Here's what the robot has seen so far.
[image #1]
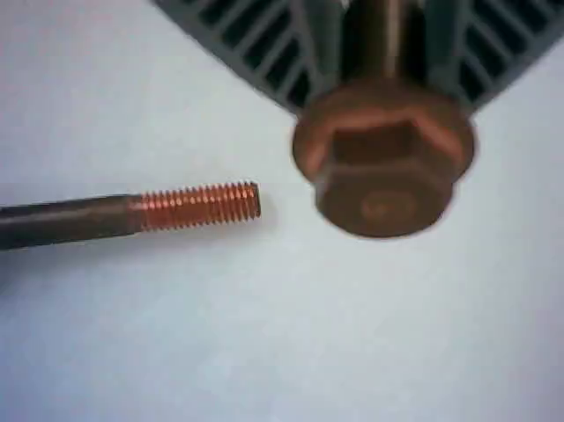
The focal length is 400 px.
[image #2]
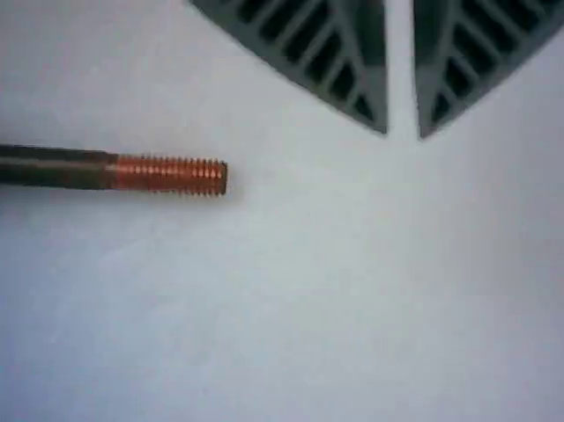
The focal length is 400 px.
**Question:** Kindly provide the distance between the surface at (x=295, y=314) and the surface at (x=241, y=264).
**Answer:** roughly 42 mm

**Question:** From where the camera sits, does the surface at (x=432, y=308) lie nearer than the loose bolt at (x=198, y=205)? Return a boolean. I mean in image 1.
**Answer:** false

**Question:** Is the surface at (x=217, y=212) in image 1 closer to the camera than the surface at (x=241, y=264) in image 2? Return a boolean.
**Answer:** true

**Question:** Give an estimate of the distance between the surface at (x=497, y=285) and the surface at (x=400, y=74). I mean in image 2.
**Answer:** roughly 126 mm

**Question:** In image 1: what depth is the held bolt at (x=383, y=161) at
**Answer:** roughly 63 mm

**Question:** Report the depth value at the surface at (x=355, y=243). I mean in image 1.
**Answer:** roughly 219 mm

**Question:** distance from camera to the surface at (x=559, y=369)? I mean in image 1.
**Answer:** roughly 217 mm

